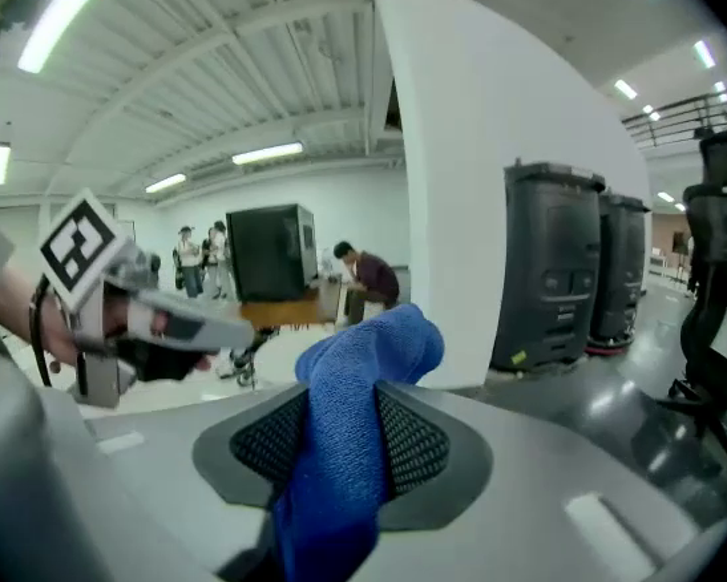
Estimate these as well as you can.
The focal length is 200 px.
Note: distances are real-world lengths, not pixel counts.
Between point (209,397) and point (375,279), how far is it? A rough figure will do.
=> 182cm
Determine the additional camera distance of point (209,397) over point (459,355). A rough figure will do.
=> 65cm
For point (461,266) and point (239,148), which is farther from the camera?
=> Point (239,148)
Tell me how far into the scene point (375,279) sits, measured from the camera. A rough figure will do.
=> 197cm
depth of point (451,279)
A rough figure will do.
=> 53cm
depth from camera for point (526,199)
A rough figure will do.
=> 64cm
What's the length of the vector from point (459,355) to point (451,279)? A rough figure will do.
=> 25cm
